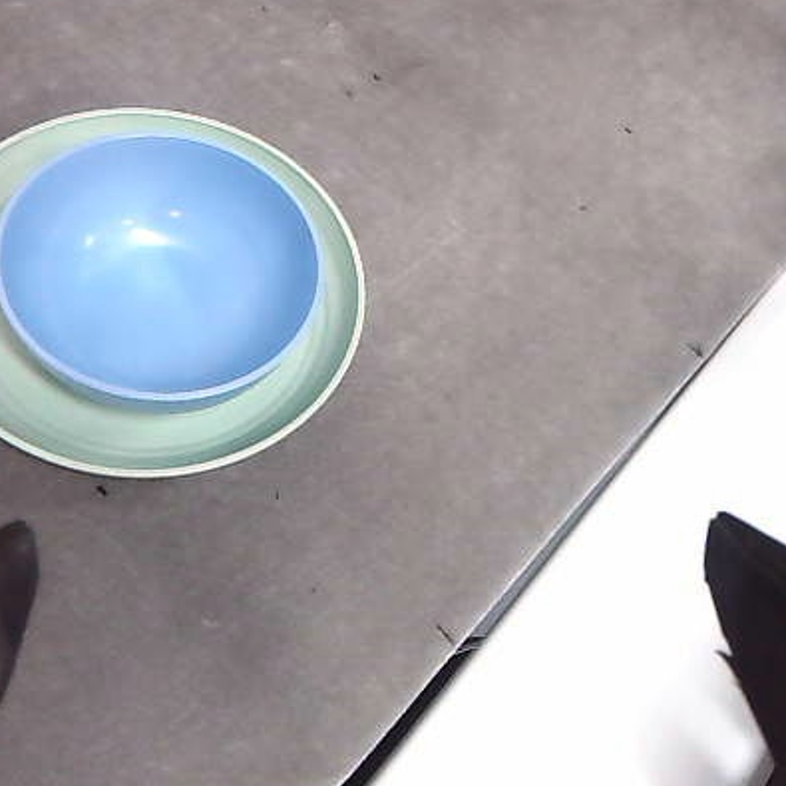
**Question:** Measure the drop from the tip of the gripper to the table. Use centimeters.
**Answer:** 26.3cm.

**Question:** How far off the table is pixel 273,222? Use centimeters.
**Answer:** 3.0cm.

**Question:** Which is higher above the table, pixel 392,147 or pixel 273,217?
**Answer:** Pixel 273,217.

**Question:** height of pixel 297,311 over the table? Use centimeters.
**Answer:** 3.0cm.

